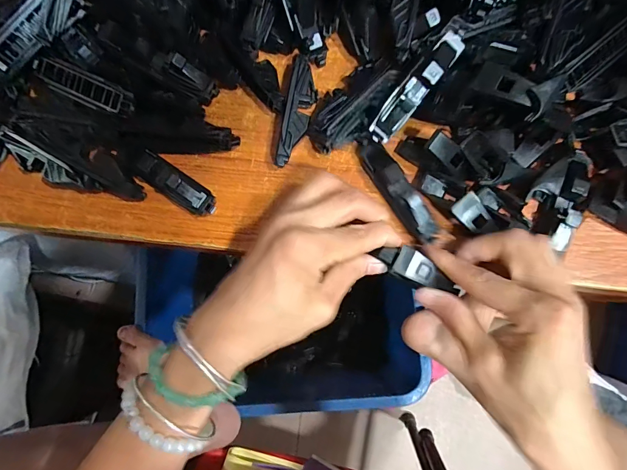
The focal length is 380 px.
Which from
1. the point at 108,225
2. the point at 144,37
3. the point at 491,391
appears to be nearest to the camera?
the point at 491,391

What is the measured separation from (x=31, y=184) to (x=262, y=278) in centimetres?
19.2

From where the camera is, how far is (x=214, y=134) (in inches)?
9.82

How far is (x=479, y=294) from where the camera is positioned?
0.204m

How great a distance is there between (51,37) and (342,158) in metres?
0.193

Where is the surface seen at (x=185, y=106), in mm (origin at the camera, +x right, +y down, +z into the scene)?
(-86, -86, 252)

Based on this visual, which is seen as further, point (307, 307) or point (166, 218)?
point (166, 218)

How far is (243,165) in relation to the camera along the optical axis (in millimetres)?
263

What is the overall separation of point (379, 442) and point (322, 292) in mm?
704

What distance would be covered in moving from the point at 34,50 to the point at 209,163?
130 millimetres

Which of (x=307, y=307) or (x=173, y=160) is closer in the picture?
(x=307, y=307)

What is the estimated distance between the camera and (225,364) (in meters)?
0.205

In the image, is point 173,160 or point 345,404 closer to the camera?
point 173,160

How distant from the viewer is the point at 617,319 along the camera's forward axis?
0.767 m

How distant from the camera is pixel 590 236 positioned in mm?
249

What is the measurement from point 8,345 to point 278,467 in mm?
373

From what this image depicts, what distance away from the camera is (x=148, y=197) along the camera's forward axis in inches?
10.27

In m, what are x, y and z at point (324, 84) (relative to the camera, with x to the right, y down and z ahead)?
(0.008, -0.110, 0.274)

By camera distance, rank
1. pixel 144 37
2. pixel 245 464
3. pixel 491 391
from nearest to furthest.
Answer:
pixel 491 391, pixel 144 37, pixel 245 464

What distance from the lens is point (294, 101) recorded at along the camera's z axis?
9.99 inches

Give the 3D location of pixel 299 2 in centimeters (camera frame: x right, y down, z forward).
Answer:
(-0.9, -14.9, 24.2)

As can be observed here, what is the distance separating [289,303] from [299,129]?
0.122m

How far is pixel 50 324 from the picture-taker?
524 millimetres
